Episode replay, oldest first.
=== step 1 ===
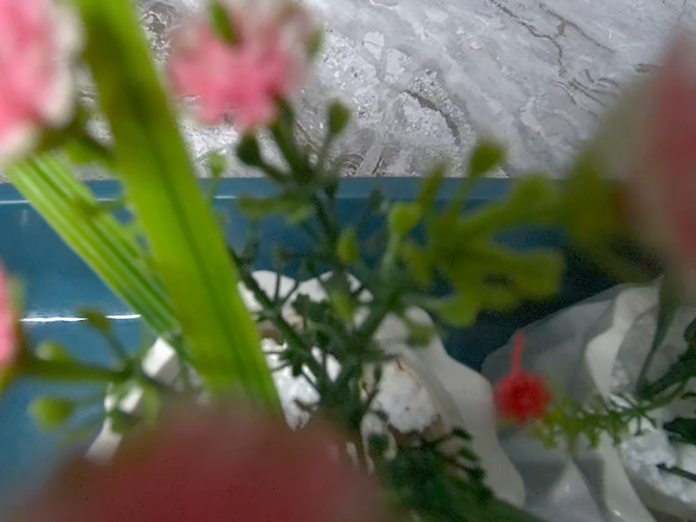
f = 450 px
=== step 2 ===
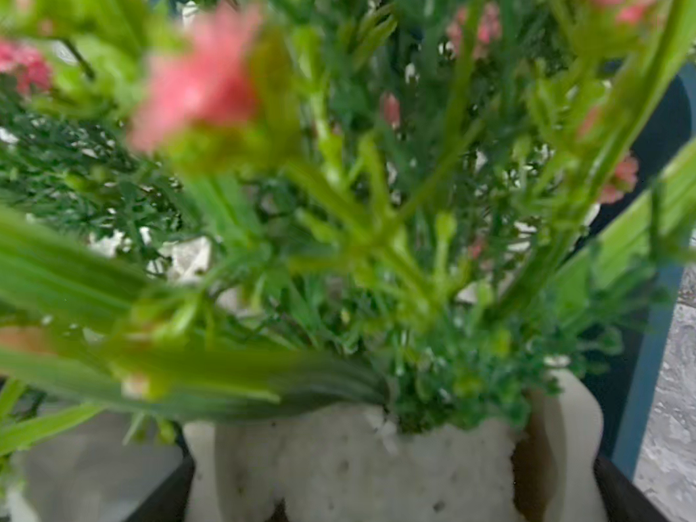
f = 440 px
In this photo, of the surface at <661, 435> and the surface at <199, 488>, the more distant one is the surface at <661, 435>.
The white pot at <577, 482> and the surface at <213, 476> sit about 68 mm from each other.
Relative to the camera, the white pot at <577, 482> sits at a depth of 81 mm.
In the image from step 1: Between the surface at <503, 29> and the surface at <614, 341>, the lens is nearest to the surface at <614, 341>.
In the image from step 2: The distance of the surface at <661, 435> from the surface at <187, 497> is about 198 mm.
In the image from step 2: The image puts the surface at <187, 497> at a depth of 84 mm.
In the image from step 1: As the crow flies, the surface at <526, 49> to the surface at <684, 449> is 206 mm.
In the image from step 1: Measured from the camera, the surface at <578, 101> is 260 mm away.
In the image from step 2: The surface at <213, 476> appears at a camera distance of 89 mm.
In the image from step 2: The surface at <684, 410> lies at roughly 186 mm from the camera.
